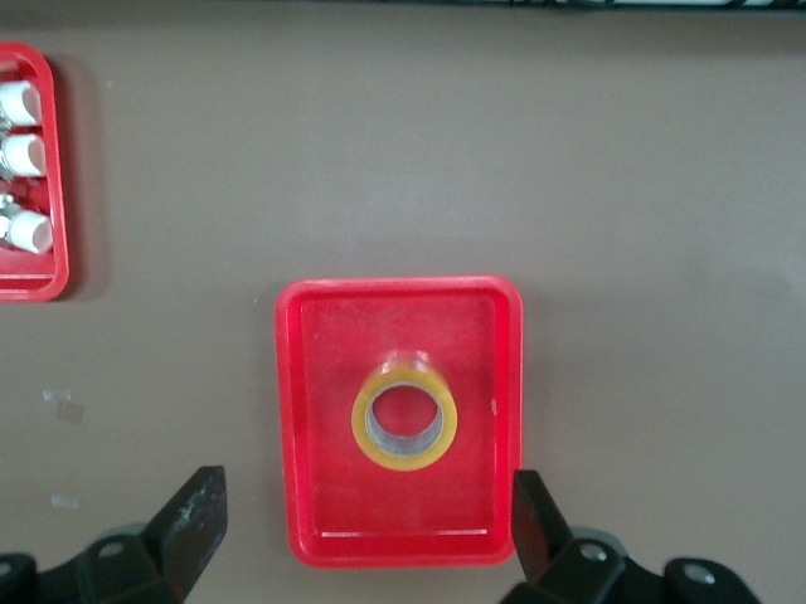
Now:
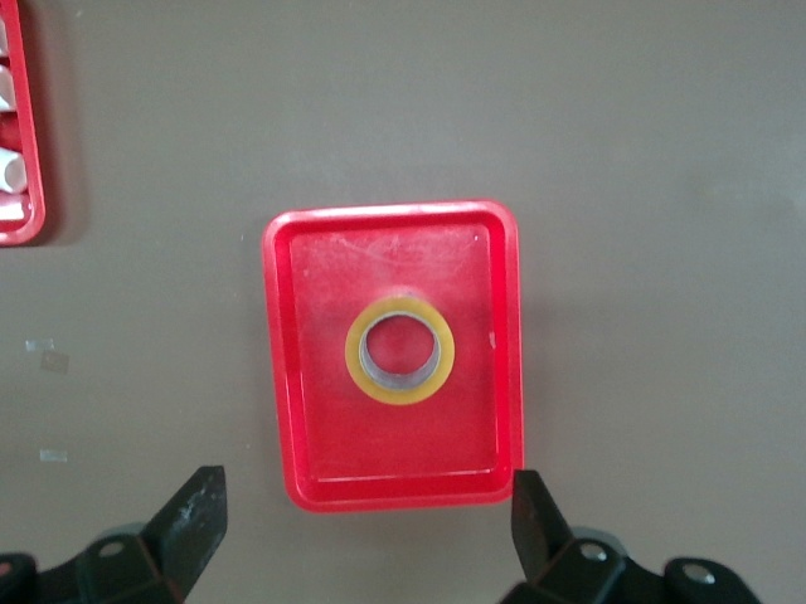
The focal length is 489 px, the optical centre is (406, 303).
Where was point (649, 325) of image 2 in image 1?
[646, 397]
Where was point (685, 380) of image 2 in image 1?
[680, 451]
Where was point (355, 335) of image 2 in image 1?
[362, 402]
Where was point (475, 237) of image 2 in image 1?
[481, 307]
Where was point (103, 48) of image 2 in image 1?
[131, 117]
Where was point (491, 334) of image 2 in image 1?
[493, 401]
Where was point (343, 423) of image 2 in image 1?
[346, 480]
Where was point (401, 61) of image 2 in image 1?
[415, 137]
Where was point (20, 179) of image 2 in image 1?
[46, 240]
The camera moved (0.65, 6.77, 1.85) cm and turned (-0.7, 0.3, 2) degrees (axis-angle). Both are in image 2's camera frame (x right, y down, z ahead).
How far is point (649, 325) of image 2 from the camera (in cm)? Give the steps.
Same point in image 1: (646, 397)
Lens distortion: small
Corrected for the turn = (646, 397) rotated by (0.7, -0.3, -2) degrees = (645, 382)
Parallax in y = 382 - 325 = 57 px
Pixels from centre = 382 - 303 = 79 px
Depth = (focal length * move down - pixels from centre * move ahead) / parallax = (489 * 6.77 - 79 * 1.85) / 57 = (3310.53 - 146.15) / 57 = 3164.38 / 57 = 55.5 cm
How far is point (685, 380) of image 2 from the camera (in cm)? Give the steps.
Same point in image 1: (680, 451)
Lens distortion: small
Corrected for the turn = (680, 451) rotated by (0.7, -0.3, -2) degrees = (681, 435)
Parallax in y = 435 - 380 = 55 px
Pixels from centre = 435 - 303 = 132 px
Depth = (focal length * move down - pixels from centre * move ahead) / parallax = (489 * 6.77 - 132 * 1.85) / 55 = (3310.53 - 244.2) / 55 = 3066.33 / 55 = 55.8 cm
